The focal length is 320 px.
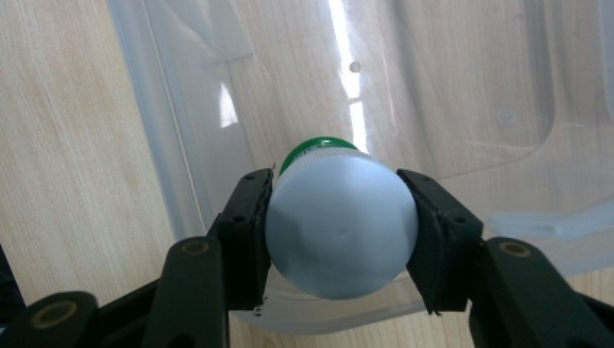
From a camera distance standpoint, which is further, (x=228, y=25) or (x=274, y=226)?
(x=228, y=25)

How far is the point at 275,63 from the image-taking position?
0.558ft

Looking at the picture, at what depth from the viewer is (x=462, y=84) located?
17.5cm

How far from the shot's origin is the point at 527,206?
18.7 centimetres

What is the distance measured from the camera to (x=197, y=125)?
0.569ft

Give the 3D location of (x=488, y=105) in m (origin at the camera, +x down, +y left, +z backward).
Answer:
(-0.039, -0.103, -0.177)

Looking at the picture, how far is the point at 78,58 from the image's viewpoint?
167 millimetres

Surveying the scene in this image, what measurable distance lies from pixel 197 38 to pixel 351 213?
5.44 inches

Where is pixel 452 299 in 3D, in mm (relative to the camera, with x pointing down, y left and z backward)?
(30, -35, -74)

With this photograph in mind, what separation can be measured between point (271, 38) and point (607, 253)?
0.24 meters

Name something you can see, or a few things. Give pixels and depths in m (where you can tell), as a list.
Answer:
- white bottle [341, 232]: 0.081 m
- green cap [316, 144]

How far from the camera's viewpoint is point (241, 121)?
6.84 inches

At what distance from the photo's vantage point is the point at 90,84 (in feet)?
0.55

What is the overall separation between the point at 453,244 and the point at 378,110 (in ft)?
0.39

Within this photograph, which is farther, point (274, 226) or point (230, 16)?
point (230, 16)

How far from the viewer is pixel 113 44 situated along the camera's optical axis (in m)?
0.17

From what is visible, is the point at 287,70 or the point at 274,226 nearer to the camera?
the point at 274,226
